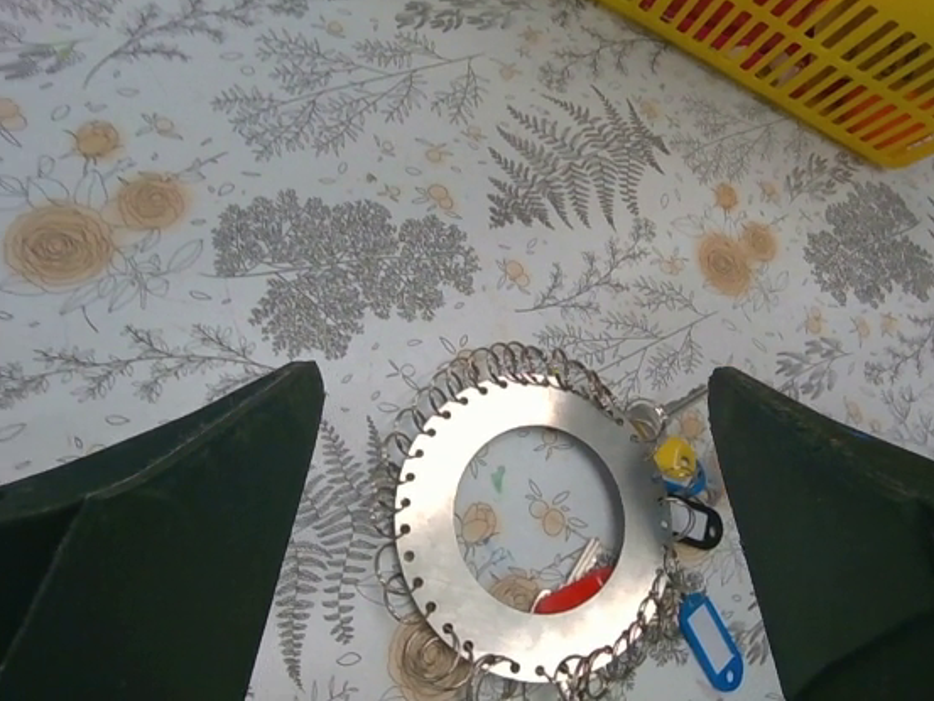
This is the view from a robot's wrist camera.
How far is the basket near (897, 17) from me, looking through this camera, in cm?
42.0

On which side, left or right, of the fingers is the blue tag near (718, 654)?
right

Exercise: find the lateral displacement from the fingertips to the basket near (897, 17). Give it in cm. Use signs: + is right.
24.2

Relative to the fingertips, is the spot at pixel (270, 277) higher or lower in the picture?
higher

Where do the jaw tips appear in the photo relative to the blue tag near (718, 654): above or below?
above

